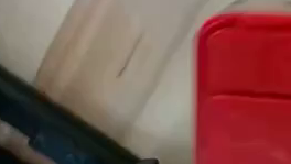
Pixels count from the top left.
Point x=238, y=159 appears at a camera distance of 13.3cm.
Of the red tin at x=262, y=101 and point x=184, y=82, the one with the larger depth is point x=184, y=82.
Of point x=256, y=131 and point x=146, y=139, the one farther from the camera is point x=146, y=139.
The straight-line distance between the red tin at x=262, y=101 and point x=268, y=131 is 1.2cm.
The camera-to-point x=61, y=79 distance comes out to 24.0cm.
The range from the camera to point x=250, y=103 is 12.5cm.
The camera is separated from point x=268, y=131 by 12.6cm.
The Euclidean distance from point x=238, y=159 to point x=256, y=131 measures 1.4cm.
